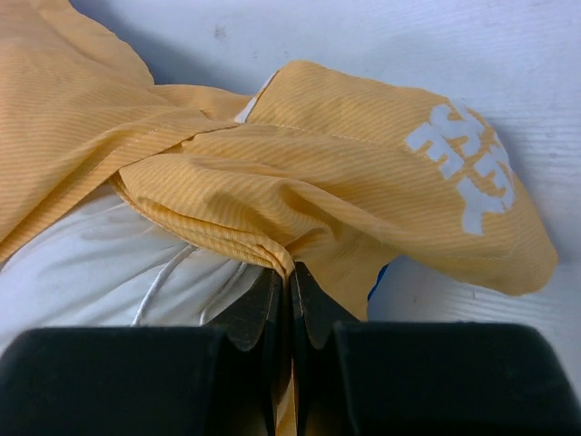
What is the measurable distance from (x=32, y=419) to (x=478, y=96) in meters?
0.236

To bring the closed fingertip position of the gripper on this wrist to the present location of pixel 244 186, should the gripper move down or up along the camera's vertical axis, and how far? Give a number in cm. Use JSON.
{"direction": "up", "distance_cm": 2.9}

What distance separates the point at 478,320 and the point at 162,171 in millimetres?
197

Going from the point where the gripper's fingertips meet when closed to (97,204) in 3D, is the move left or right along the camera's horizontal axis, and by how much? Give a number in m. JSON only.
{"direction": "left", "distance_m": 0.082}

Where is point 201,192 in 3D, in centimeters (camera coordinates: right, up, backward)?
(-3.1, 0.9, -12.6)

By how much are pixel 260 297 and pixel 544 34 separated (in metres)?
0.204

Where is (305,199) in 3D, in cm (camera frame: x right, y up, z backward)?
(0.7, 0.7, -13.9)

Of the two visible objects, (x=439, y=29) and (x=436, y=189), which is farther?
(x=439, y=29)

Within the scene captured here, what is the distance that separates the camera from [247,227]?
0.131 metres

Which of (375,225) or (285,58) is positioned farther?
(285,58)

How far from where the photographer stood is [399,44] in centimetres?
23.2

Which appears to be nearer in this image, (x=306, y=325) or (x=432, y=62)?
(x=306, y=325)

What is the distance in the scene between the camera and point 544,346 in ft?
0.107

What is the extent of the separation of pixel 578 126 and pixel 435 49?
0.295 ft

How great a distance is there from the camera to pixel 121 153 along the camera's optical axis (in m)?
0.151

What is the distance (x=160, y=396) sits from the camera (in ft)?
0.098

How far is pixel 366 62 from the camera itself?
0.808 feet

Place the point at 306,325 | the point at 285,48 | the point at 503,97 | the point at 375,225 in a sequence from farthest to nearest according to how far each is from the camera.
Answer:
the point at 285,48, the point at 503,97, the point at 375,225, the point at 306,325

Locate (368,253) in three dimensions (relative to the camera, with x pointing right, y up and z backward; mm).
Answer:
(38, -18, -171)

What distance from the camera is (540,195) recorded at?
19.0 centimetres

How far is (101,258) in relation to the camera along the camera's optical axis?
14.8 centimetres

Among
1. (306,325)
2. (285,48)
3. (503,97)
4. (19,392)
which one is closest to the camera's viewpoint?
(19,392)

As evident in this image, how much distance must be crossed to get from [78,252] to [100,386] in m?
0.137

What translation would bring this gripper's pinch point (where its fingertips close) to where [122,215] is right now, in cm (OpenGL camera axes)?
(-7.0, 1.9, -0.6)

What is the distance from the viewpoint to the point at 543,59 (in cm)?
18.6

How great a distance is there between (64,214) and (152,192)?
0.177 ft

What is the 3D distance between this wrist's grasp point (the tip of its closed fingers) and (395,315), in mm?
137
